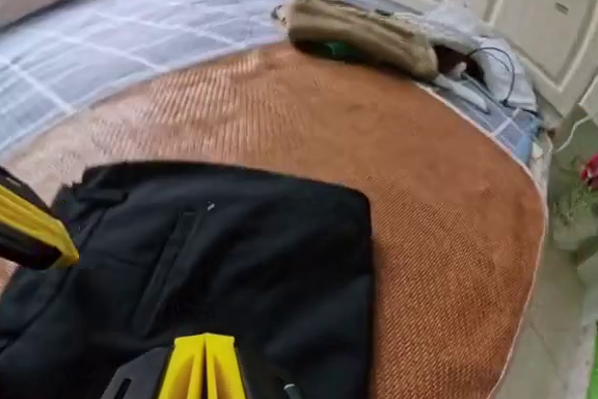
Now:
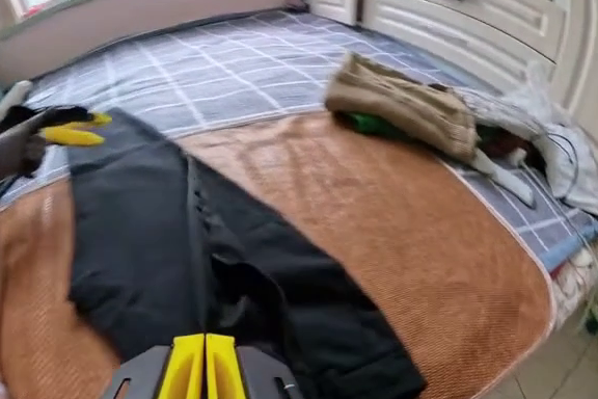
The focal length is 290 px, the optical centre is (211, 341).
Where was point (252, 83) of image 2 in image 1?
[185, 26]
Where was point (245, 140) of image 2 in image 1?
[224, 76]
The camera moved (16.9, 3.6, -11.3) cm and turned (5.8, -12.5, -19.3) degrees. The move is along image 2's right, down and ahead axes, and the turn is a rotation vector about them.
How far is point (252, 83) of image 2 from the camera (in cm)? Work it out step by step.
In image 1: (185, 26)
Lens distortion: too large to triangulate
Depth ≈ 60.4 cm
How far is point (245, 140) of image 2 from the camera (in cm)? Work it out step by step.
In image 1: (224, 76)
Lens distortion: too large to triangulate
Depth ≈ 48.1 cm
